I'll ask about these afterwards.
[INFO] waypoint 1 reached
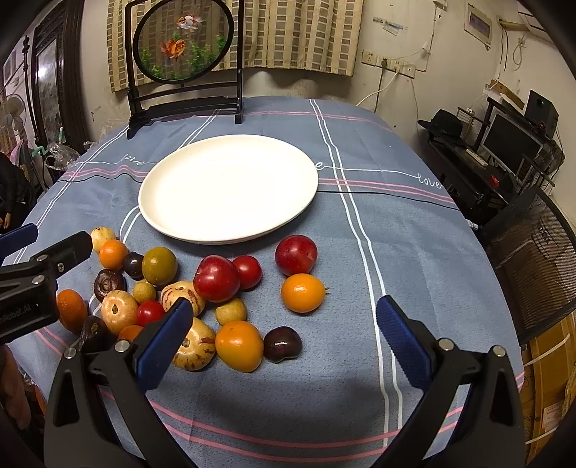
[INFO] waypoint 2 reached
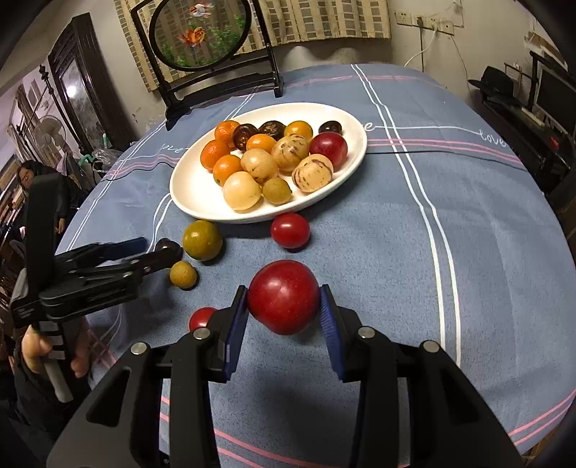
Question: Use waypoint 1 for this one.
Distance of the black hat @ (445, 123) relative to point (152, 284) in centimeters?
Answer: 136.7 centimetres.

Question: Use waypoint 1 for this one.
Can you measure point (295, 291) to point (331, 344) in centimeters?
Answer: 6.0 centimetres.

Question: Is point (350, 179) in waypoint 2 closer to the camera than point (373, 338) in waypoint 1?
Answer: Nope.

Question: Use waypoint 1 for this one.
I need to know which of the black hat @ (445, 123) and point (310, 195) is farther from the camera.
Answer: The black hat @ (445, 123).

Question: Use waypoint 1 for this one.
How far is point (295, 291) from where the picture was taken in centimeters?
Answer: 18.5 centimetres.

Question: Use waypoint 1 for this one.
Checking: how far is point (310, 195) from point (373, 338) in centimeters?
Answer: 17.7 centimetres.

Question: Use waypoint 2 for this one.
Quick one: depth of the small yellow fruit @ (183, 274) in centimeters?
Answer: 17.9 centimetres.

